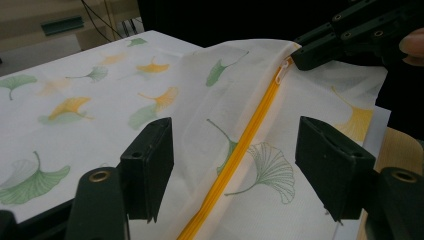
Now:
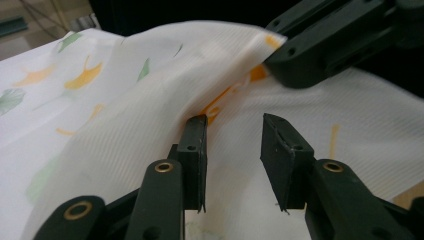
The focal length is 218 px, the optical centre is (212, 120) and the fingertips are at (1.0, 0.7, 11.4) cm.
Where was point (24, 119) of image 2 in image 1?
[111, 85]
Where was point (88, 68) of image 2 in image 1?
[155, 64]
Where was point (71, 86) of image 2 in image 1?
[143, 70]
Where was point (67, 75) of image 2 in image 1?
[138, 62]
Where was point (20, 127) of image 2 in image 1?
[109, 90]
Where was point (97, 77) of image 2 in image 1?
[165, 71]
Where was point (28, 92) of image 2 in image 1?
[110, 69]
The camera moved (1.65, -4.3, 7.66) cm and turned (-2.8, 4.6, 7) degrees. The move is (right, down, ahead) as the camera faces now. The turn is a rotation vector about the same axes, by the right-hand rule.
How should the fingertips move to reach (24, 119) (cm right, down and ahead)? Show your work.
Same point in image 1: (111, 85)
Lens distortion: small
Corrected for the turn = (111, 85) rotated by (2.8, -4.6, -7) degrees = (84, 87)
Disparity in x = 84 - 24 = 60 px
Pixels from centre = 84 - 212 = -128 px
Depth = (focal length * move right - pixels from centre * move ahead) / disparity = (218 * 1.65 - (-128) * 7.66) / 60 = (359.7 - (-980.48)) / 60 = 1340.18 / 60 = 22.3 cm
Right of the camera ~ -19.5 cm
Down from the camera ~ -0.1 cm
Offset = (right, down, depth) - fingertips = (-19.5, -0.1, 22.3) - (1.0, 0.7, 11.4) = (-20.5, -0.8, 10.9) cm
Would closing now pinch that exact spot? no
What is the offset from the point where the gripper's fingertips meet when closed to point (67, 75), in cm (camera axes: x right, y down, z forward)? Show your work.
Same point in image 1: (138, 62)
Lens distortion: small
Corrected for the turn = (138, 62) rotated by (2.8, -4.6, -7) degrees = (109, 59)
Disparity in x = 109 - 67 = 42 px
Pixels from centre = 109 - 212 = -103 px
Depth = (focal length * move right - pixels from centre * move ahead) / disparity = (218 * 1.65 - (-103) * 7.66) / 42 = (359.7 - (-788.98)) / 42 = 1148.68 / 42 = 27.3 cm
Right of the camera ~ -18.3 cm
Down from the camera ~ -5.7 cm
Offset = (right, down, depth) - fingertips = (-18.3, -5.7, 27.3) - (1.0, 0.7, 11.4) = (-19.3, -6.4, 15.9) cm
Would closing now pinch that exact spot? no
